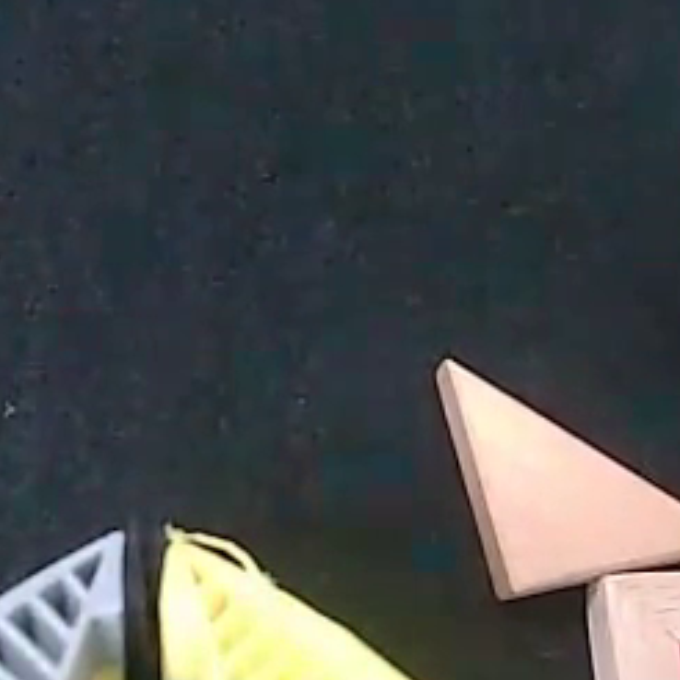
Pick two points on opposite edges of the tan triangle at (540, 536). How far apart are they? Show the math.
Actual size ≈ 2.4 cm
Endpoints: (503, 597), (594, 449)
Apparent size = sqrt((594 - 503)^2 + (597 - 449)^2) = 174 px
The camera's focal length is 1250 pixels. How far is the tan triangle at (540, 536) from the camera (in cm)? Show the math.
Distance from the camera = focal length * actual size / apparent size = 1250 * 2.4 / 174 = 17.2 cm
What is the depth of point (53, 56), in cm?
20.2
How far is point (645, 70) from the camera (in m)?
0.21
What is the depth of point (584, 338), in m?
0.19
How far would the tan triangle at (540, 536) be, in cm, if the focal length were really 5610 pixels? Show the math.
Distance from the camera = focal length * actual size / apparent size = 5610 * 2.4 / 174 = 77.4 cm
